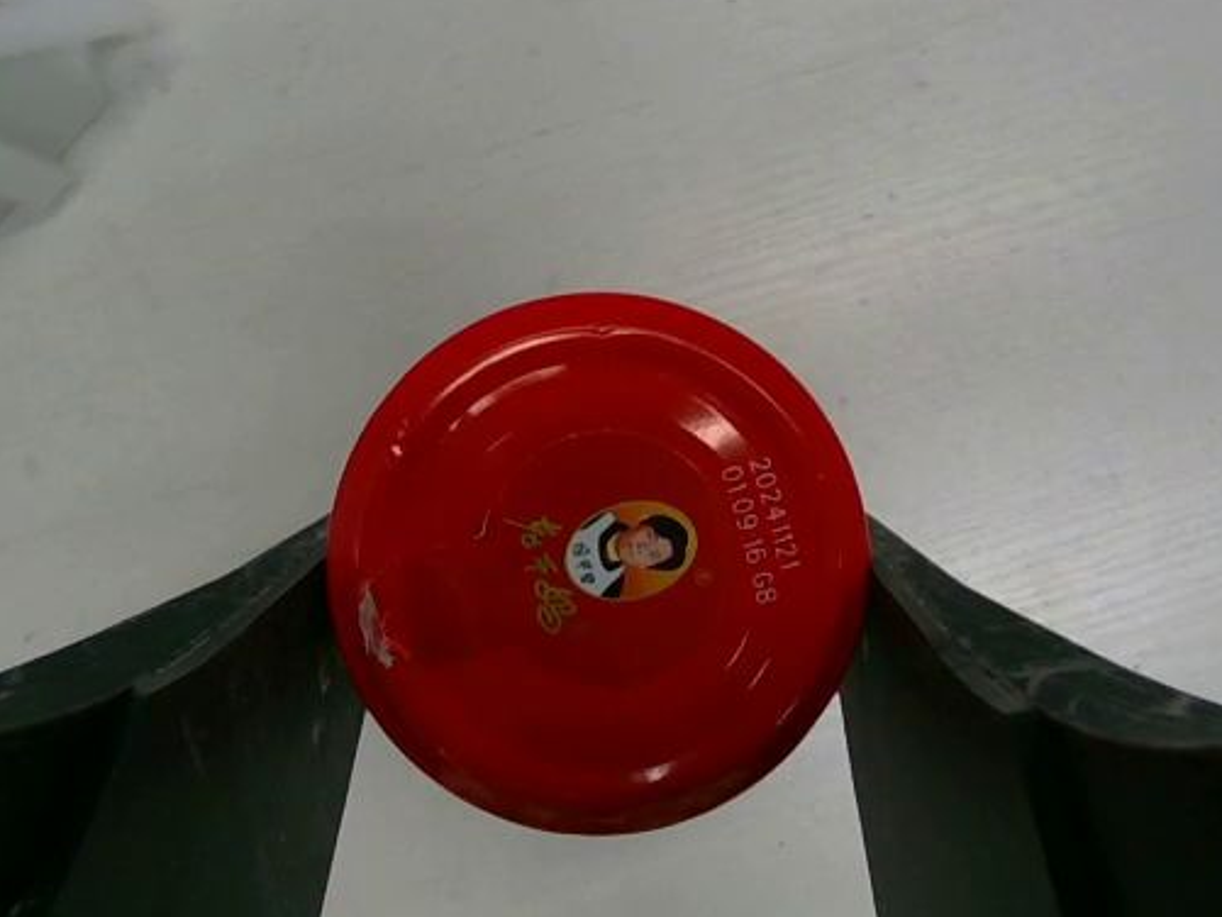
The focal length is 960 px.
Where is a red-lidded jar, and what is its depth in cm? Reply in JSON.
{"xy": [601, 535], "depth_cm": 11.0}
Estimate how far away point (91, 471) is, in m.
0.28
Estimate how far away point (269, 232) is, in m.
0.28
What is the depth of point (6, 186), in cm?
25.7
